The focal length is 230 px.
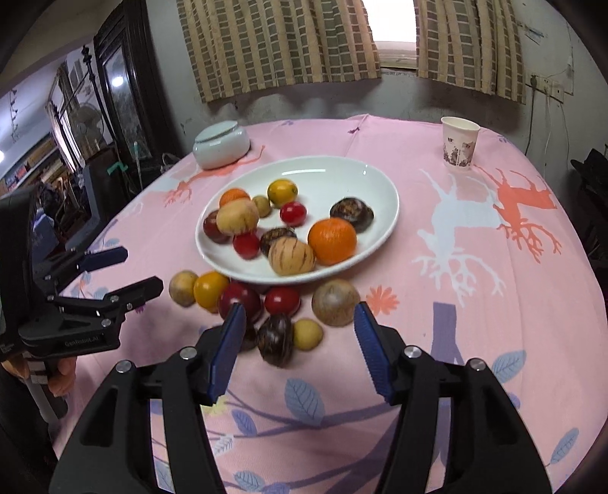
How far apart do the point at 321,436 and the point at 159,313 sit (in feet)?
0.726

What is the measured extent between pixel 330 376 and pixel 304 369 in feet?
0.073

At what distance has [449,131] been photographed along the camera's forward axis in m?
0.287

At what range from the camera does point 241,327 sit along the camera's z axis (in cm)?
11.3

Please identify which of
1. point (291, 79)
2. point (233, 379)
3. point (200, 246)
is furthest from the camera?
point (291, 79)

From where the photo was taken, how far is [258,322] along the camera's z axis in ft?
0.680

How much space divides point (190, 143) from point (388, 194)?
4.952 ft

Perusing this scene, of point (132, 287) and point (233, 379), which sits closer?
point (132, 287)

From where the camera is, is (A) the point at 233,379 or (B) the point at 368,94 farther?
(B) the point at 368,94

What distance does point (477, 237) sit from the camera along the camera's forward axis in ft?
0.720

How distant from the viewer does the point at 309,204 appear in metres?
0.315

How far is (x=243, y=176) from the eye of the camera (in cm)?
35.8

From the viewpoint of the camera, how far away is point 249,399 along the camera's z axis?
0.158 meters

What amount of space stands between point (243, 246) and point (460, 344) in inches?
9.17

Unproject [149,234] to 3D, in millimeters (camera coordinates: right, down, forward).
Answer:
(-269, -24, 351)

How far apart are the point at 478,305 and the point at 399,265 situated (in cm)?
9.4

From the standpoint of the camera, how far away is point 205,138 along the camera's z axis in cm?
44.5

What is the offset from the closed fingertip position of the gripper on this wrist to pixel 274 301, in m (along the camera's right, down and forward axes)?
(-0.024, 0.010, 0.069)

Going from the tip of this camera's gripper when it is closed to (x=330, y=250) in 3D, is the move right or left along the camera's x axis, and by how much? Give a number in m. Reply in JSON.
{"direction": "right", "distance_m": 0.025}

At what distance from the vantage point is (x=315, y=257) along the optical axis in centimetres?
22.2

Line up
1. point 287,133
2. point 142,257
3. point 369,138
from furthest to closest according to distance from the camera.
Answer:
point 287,133
point 369,138
point 142,257

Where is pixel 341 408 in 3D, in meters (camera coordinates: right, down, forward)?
(0.030, 0.120, 0.144)

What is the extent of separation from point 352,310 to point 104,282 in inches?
15.23

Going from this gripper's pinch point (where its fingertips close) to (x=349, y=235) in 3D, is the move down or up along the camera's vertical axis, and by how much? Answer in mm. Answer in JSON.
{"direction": "up", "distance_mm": 48}

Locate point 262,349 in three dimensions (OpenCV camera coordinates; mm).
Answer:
(-29, 75, 159)

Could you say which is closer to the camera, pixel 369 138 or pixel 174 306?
pixel 174 306

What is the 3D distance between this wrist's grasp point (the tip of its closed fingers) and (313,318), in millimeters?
80
